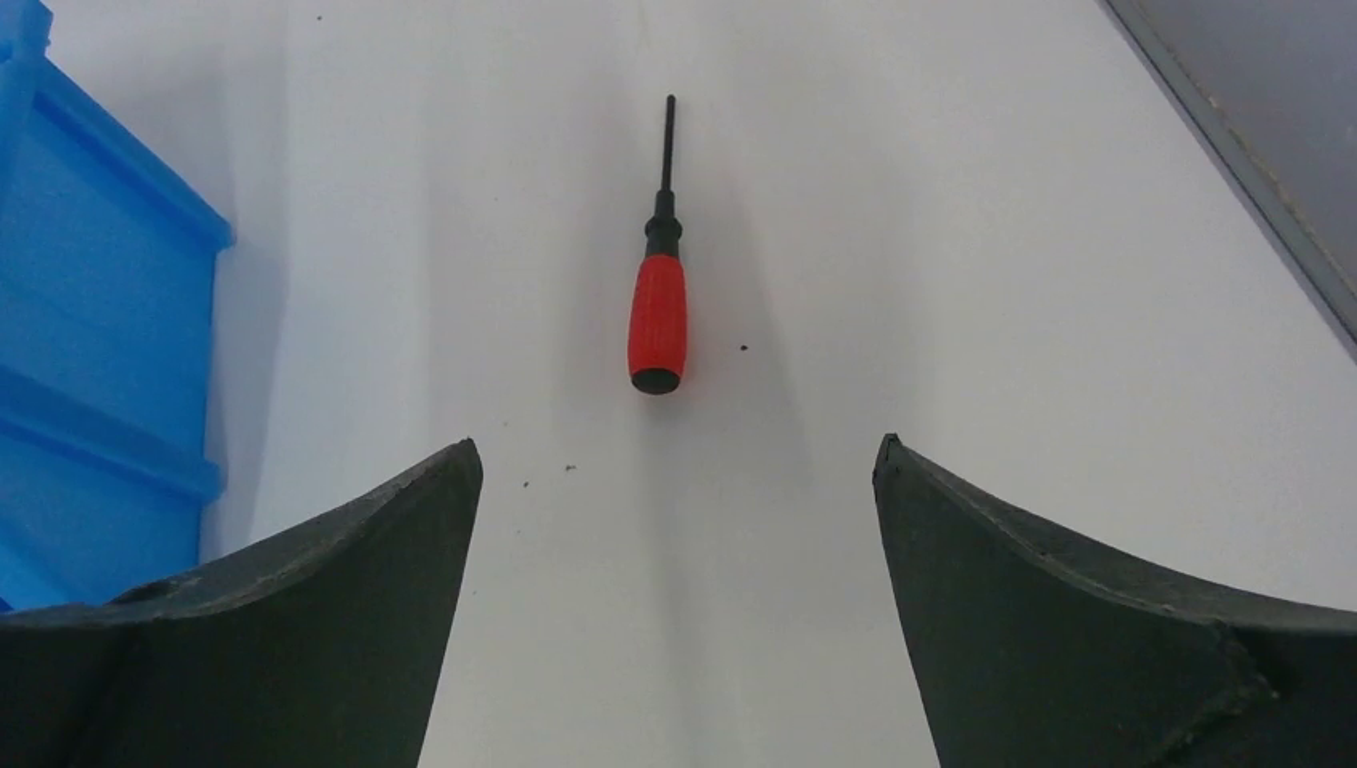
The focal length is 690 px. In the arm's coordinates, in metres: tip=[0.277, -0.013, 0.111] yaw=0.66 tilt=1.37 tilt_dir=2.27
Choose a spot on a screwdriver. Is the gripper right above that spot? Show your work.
Screwdriver: at (656, 343)
Spot straight below the gripper: (726, 564)
Error right in the picture ~ -0.020 m
Error up in the picture ~ 0.077 m
Picture right, in the arm's axes = (cos(yaw), sin(yaw)) = (cos(0.66), sin(0.66)) = (0.790, 0.613)
Picture up, in the arm's axes = (-sin(yaw), cos(yaw)) = (-0.613, 0.790)
Move = error right * picture right + error up * picture up = -0.020 * (0.790, 0.613) + 0.077 * (-0.613, 0.790) = (-0.063, 0.049) m
New position = tip + move = (0.277, -0.013) + (-0.063, 0.049) = (0.214, 0.036) m
Distance to move = sqrt((-0.063)**2 + 0.049**2) = 0.080 m
Lined up (within 0.02 m)? 0.080 >= 0.02, so no
